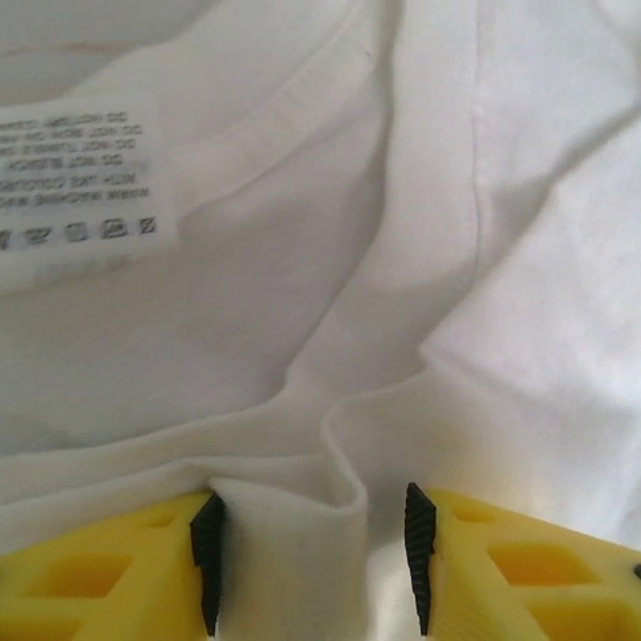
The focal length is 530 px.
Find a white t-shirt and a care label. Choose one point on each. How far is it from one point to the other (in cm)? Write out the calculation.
White t-shirt: at (444, 273), depth ~ 11.7 cm
Care label: at (64, 187), depth ~ 9.0 cm
Offset in the image plane ~ 7.4 cm
Depth offset = 11.7 - 9.0 = 2.7 cm
Distance = sqrt(offset in the image plane**2 + depth offset**2) = sqrt(7.4**2 + 2.7**2) = 7.9 cm
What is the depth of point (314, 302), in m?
0.109
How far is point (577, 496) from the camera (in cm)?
11.6
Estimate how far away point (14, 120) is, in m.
0.088
